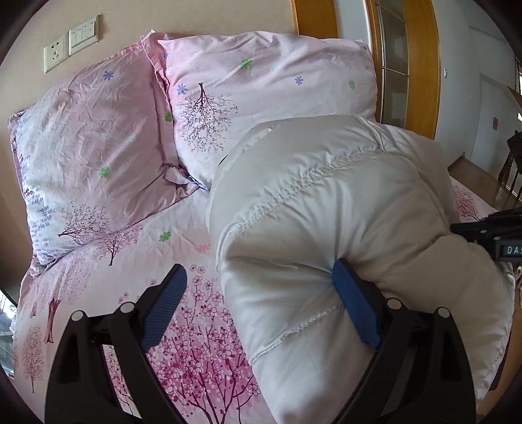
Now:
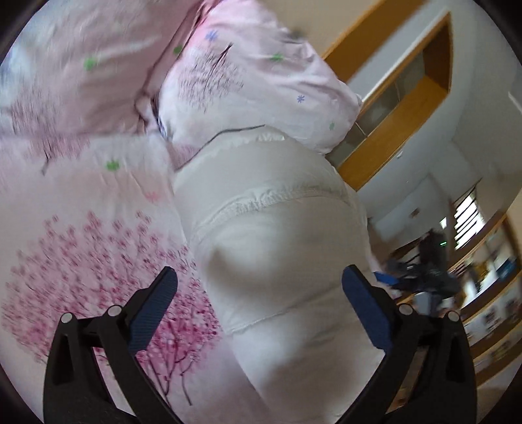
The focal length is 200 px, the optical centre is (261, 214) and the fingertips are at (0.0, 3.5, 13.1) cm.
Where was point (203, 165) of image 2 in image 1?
[216, 191]
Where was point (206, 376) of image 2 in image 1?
[264, 409]
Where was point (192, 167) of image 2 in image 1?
[211, 199]
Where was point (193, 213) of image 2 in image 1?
[217, 241]
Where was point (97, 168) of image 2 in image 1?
[152, 244]
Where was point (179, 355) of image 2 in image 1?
[237, 390]
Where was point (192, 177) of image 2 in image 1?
[212, 208]
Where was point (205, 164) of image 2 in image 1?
[217, 190]
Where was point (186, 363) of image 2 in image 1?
[244, 397]
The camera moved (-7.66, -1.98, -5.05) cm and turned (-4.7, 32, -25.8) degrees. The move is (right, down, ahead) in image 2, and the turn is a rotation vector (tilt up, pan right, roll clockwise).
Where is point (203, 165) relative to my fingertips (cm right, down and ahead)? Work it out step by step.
In image 1: (216, 191)
Lens distortion: small
Corrected for the turn = (216, 191) rotated by (4.7, -32, 25.8) degrees = (94, 109)
Parallax in x = 94 - 203 = -109 px
Pixels from centre = 94 - 261 = -167 px
Depth = (focal length * move right - pixels from centre * move ahead) / parallax = (200 * (-7.66) - (-167) * (-5.05)) / (-109) = (-1532 - 843.35) / (-109) = -2375.35 / (-109) = 21.8 cm
Right of the camera ≈ -6.5 cm
Down from the camera ≈ -5.6 cm
From the fingertips = (right, down, depth) - fingertips = (-6.5, -5.6, 21.8) - (0.0, 3.5, 13.1) = (-6.5, -9.1, 8.7) cm
If I closed now, would that point be between the fingertips? no
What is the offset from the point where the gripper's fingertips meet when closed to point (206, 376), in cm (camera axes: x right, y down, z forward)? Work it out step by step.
In image 1: (264, 409)
Lens distortion: too large to triangulate
Depth by eye ≈ 13.7 cm
Right of the camera ≈ -5.2 cm
Down from the camera ≈ 15.3 cm
From the fingertips = (right, down, depth) - fingertips = (-5.2, 15.3, 13.7) - (0.0, 3.5, 13.1) = (-5.2, 11.8, 0.6) cm
If I closed now, would that point be between the fingertips? no
